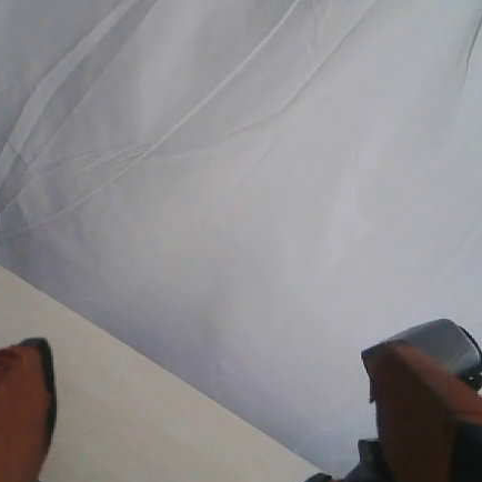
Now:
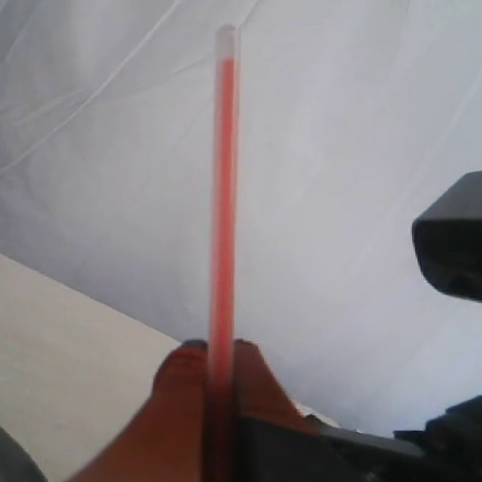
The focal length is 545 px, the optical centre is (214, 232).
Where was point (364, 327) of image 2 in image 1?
hidden
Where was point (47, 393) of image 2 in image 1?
[80, 442]
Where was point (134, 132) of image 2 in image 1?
[186, 187]
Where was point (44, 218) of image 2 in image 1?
[91, 263]
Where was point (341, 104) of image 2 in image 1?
[391, 175]
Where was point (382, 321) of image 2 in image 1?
hidden
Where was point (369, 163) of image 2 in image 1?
[416, 235]
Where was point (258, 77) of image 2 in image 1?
[310, 143]
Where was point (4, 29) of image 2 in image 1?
[76, 85]
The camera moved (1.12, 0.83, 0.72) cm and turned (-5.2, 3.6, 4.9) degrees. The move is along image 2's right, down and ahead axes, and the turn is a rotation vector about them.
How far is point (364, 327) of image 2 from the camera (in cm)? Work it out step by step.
In image 1: hidden, so can't triangulate
Depth by eye ≈ 87.9 cm
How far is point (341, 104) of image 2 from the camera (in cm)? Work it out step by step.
In image 1: (391, 175)
Lens distortion: small
Without the rotation = (391, 175) rotated by (5.2, -3.6, -4.9) degrees = (349, 112)
Parallax in x = 349 - 341 = 8 px, too small to triangulate
Depth by eye ≈ 71.6 cm
